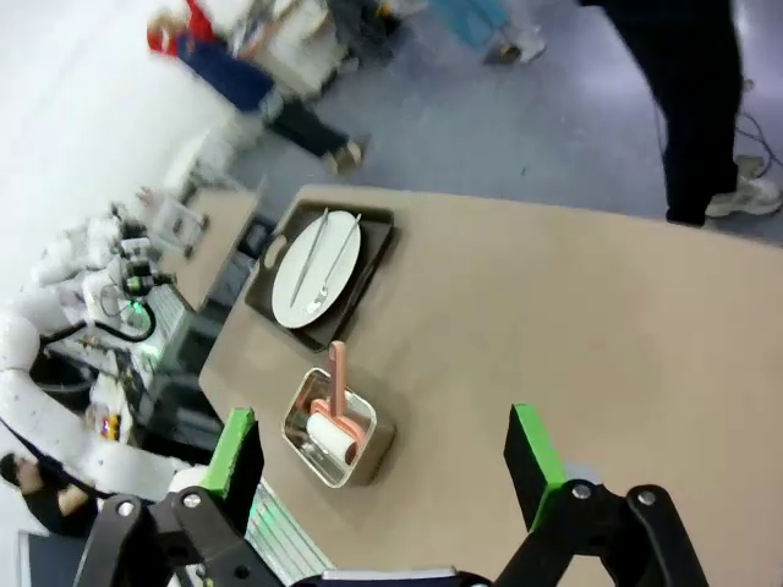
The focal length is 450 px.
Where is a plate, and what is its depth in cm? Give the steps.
Pixel: (317, 267)
Edge pixels: (281, 324), (350, 214)
Size in pixels = sqrt((350 - 281)^2 + (324 - 214)^2) = 130 px
Physical size: about 25.7 cm
Distance = focal length * physical size / size in pixels = 450 * 25.7 / 130 = 89.0 cm
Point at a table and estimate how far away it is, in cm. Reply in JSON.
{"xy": [552, 319], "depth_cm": 51.1}
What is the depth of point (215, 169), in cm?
392.0
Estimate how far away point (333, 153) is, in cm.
300.7
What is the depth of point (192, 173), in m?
3.77
